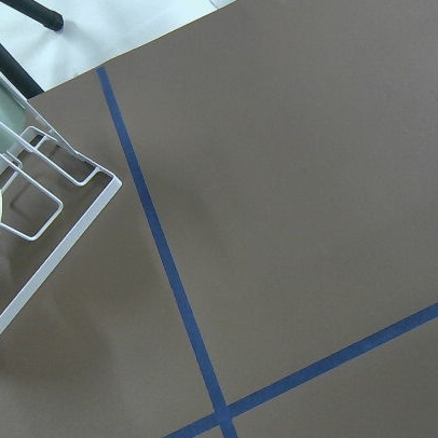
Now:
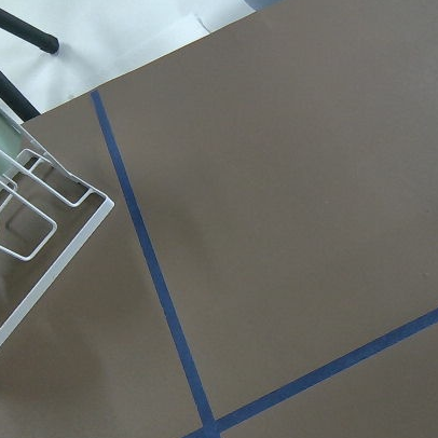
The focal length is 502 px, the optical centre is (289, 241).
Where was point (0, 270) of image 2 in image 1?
[5, 250]
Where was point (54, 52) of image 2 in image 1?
[58, 29]
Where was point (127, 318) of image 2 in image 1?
[136, 300]
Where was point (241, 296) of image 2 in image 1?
[253, 278]
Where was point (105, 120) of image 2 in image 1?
[111, 97]
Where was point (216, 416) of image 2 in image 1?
[228, 401]
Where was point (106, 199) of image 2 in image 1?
[113, 178]
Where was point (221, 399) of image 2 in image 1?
[234, 383]
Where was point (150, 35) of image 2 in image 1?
[157, 11]
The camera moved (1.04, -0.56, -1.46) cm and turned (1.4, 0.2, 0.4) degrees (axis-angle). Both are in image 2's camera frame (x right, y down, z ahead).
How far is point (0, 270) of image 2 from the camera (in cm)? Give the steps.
In image 1: (5, 250)
Lens distortion: small
Corrected for the turn = (5, 250) rotated by (-1.4, -0.2, -0.4) degrees = (3, 264)
Shift in y = 264 − 270 = -6 px, too small to triangulate
Depth by eye ≈ 47.8 cm
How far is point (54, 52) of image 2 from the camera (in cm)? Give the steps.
In image 1: (58, 29)
Lens distortion: small
Corrected for the turn = (58, 29) rotated by (-1.4, -0.2, -0.4) degrees = (57, 45)
Shift in y = 45 − 52 = -7 px, too small to triangulate
Depth by eye ≈ 75.9 cm
